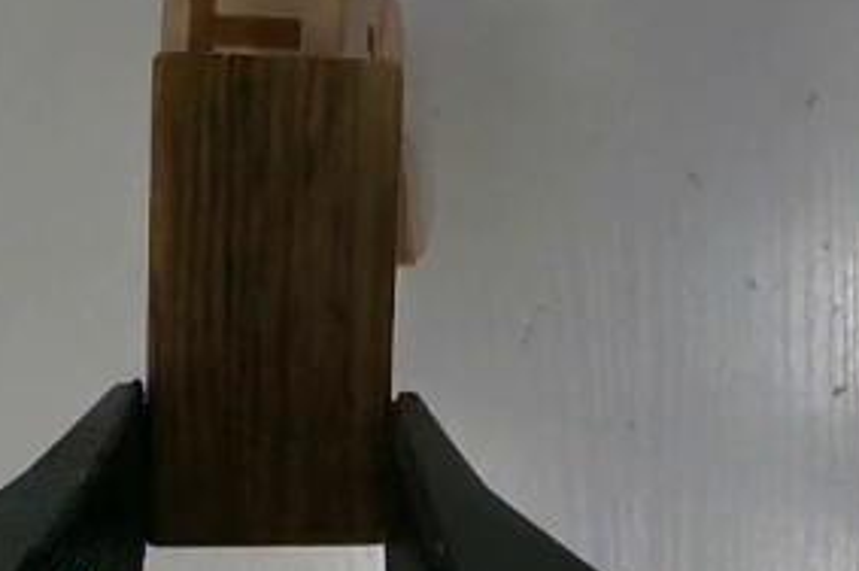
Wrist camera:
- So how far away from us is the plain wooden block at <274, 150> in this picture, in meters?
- 0.143 meters
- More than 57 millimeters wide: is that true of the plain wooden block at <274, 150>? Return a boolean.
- False
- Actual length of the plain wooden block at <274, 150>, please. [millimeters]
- 59 millimeters
